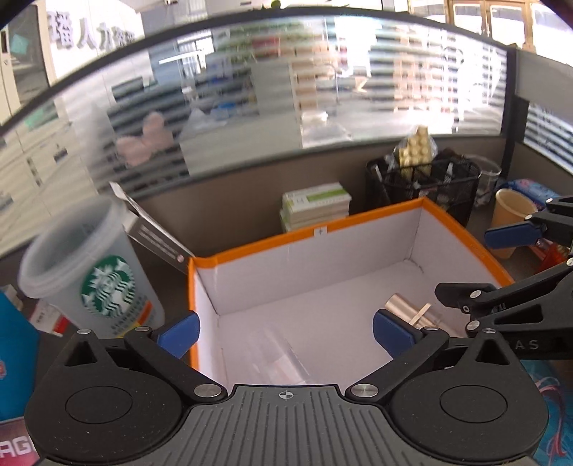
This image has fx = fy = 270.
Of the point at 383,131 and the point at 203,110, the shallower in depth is the point at 203,110.
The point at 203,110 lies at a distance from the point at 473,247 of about 0.367m.
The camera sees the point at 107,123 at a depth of 0.279m.
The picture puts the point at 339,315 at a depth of 0.310m.
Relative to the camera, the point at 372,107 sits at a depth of 0.356m.
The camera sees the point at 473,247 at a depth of 0.232m.
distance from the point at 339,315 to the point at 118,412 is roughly 0.288m
